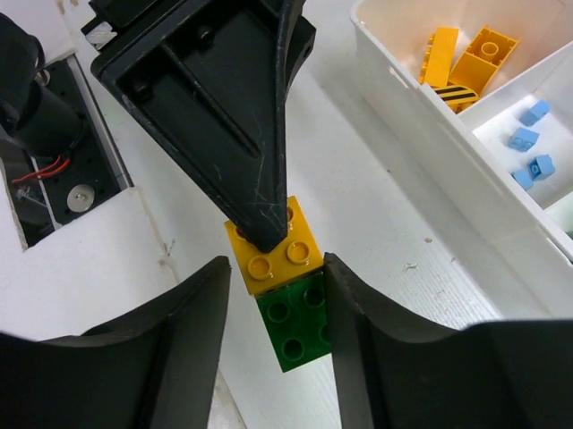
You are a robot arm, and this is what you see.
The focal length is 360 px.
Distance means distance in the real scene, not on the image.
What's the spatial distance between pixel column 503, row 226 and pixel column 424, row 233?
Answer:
64 mm
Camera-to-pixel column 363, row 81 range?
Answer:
316 mm
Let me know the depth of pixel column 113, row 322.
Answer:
82 mm
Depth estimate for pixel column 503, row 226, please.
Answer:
246 mm
